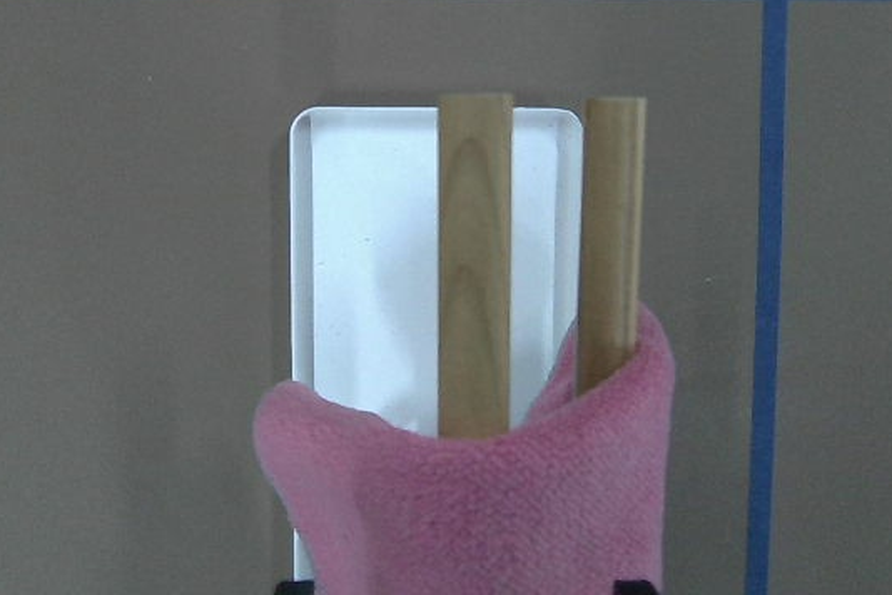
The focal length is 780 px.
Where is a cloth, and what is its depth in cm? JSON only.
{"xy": [543, 507], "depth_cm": 15.1}
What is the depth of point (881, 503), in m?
0.325
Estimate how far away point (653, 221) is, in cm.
29.9
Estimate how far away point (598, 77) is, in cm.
29.1
